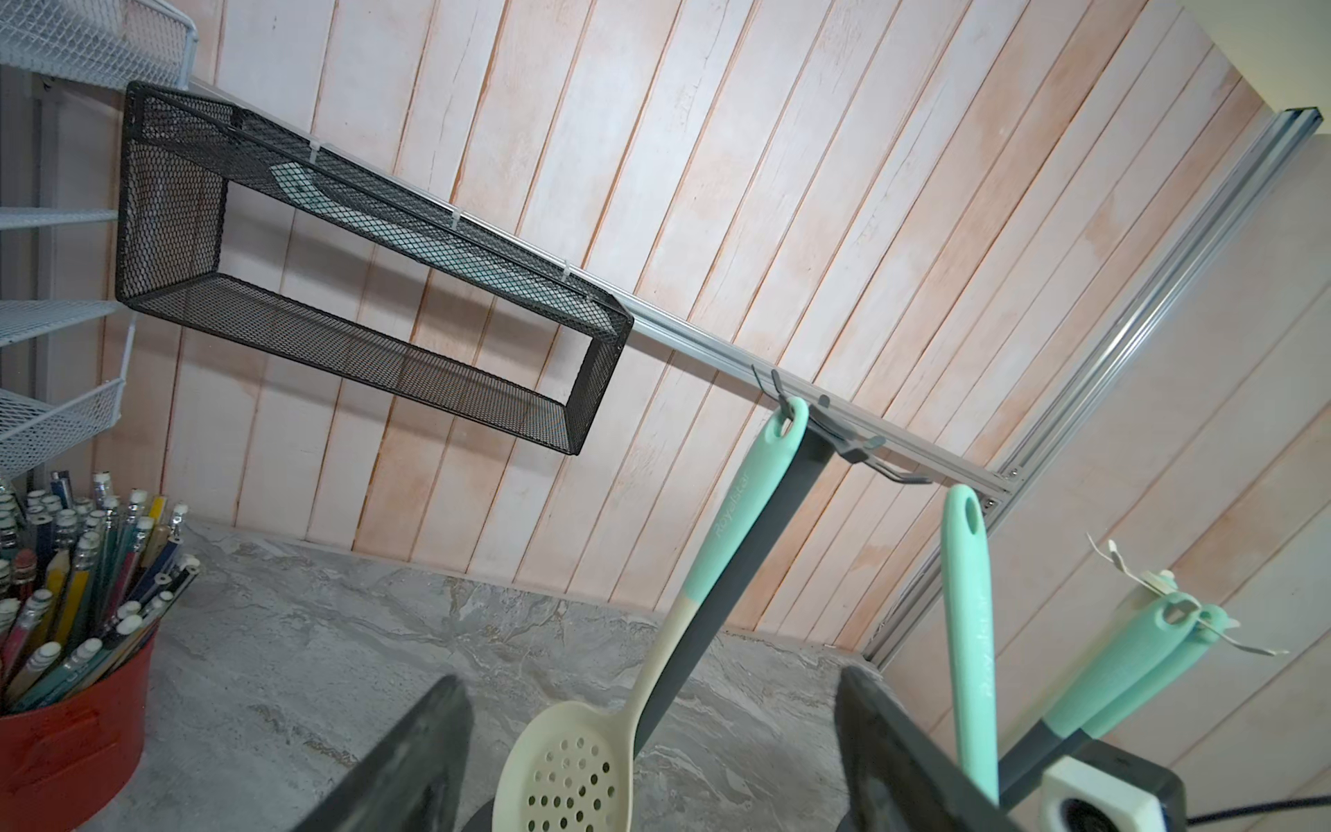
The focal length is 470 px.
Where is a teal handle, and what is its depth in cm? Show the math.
Location: (773, 448)
Edge pixels: (690, 598), (801, 400)
Span in the image = √((801 - 690)² + (598 - 400)²) = 227 px
True span ≈ 10.8 cm
Distance = focal length × true span / span in the image = 470 × 10.8 / 227 = 22.4 cm
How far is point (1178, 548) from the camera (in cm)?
60.4
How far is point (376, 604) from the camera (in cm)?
49.5
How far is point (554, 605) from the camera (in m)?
0.608
